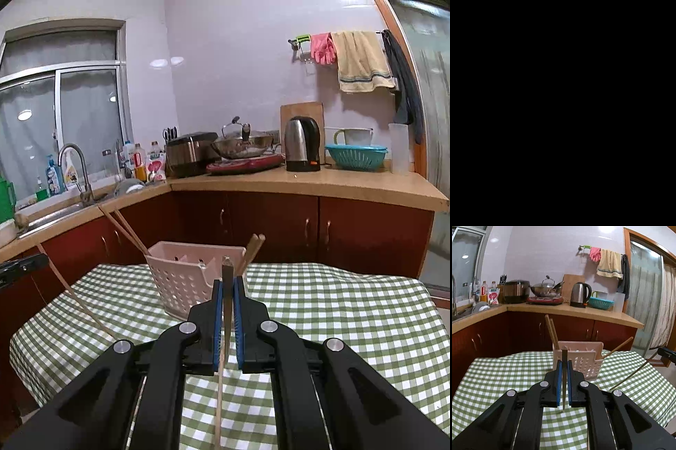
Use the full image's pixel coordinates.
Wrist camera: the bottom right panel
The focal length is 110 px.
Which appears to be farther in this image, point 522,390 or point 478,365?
point 478,365

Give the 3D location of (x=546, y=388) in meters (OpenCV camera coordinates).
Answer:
(-0.013, 0.037, 0.073)

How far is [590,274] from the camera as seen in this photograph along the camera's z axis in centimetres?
106.9

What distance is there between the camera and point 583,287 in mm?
842

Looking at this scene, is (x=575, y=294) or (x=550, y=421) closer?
(x=550, y=421)

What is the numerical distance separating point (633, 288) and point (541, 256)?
1380 mm

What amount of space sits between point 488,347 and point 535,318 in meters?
0.429

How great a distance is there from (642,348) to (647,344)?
12.3 centimetres

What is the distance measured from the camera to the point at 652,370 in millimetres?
442

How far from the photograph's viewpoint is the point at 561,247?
966 millimetres

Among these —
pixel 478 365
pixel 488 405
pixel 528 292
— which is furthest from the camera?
pixel 528 292

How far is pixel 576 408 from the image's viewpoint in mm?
276

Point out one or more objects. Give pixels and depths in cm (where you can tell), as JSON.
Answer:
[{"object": "green-and-white checked tablecloth", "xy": [499, 374], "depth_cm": 36.4}, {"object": "thin wooden chopstick", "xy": [564, 381]}]

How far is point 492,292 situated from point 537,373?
39.86 inches

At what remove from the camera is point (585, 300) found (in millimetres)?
875

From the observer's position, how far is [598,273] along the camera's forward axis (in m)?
0.993

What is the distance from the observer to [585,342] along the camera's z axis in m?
0.383

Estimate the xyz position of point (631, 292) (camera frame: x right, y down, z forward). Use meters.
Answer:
(1.007, -0.679, 1.255)
